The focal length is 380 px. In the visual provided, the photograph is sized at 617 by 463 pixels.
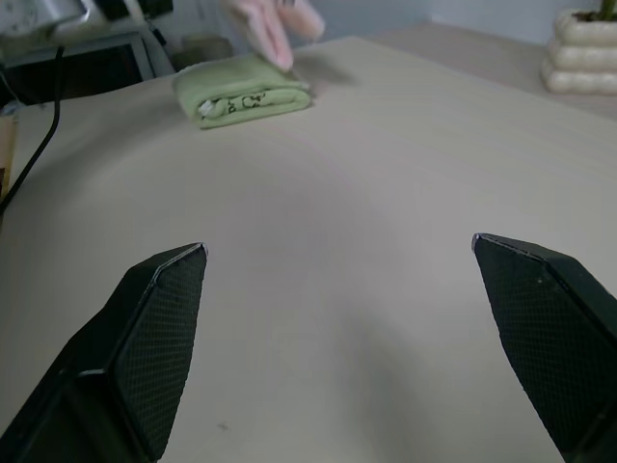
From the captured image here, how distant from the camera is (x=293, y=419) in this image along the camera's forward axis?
0.18 meters

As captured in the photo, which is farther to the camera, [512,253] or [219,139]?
[219,139]

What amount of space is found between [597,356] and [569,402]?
0.43 inches

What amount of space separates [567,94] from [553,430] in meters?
0.53

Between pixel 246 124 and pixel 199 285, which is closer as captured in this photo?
pixel 199 285

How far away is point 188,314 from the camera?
8.6 cm

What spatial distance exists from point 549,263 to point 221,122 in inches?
17.00

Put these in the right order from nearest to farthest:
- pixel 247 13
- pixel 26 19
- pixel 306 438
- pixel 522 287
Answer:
pixel 522 287, pixel 306 438, pixel 26 19, pixel 247 13

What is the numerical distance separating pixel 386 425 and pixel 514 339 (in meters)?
0.11

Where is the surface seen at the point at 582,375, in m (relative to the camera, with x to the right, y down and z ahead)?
(0.045, 0.024, 0.062)

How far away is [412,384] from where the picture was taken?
0.18 meters

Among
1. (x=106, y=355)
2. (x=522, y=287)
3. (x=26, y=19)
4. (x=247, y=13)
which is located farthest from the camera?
(x=247, y=13)

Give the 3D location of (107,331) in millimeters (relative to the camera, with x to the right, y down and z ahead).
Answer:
(-32, 16, 60)

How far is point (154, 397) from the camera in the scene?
0.07 metres

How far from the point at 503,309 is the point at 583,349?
26 mm

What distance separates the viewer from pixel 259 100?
1.519 feet

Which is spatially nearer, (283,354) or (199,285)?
(199,285)

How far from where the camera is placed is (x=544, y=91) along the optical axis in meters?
0.48

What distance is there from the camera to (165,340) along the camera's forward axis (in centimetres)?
7.1

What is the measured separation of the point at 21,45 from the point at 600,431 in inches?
17.08

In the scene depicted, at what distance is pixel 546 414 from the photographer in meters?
0.07

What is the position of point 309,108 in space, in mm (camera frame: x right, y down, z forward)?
(5, -153, 484)

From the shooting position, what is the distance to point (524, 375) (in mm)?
78
